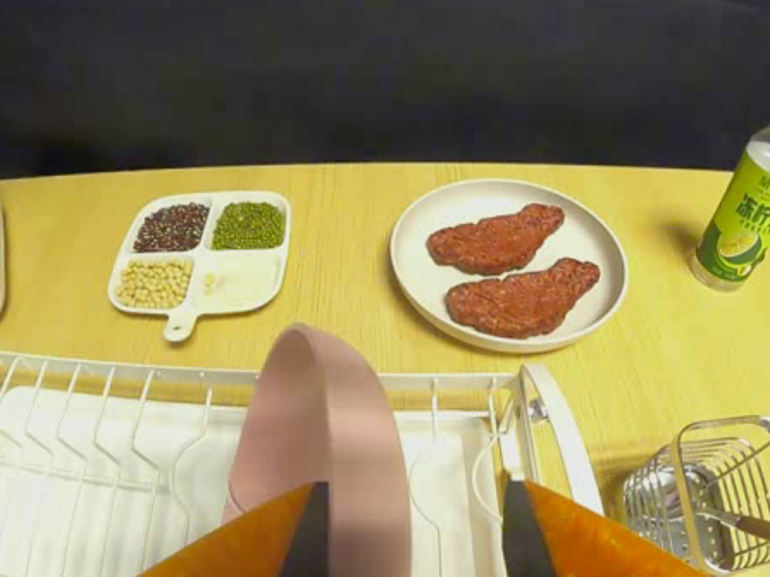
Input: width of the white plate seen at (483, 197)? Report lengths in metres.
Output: 0.198 m.
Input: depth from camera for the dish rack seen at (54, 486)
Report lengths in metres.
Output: 0.289 m.
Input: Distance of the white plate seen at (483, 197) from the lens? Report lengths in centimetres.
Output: 52.2 cm.
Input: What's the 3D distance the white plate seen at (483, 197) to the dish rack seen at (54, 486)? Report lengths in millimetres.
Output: 454 mm.
